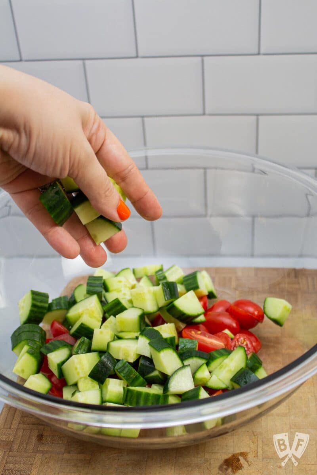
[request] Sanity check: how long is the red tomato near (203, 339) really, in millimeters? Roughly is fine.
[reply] 27 mm
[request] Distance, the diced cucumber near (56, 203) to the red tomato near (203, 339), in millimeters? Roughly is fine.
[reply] 125 mm
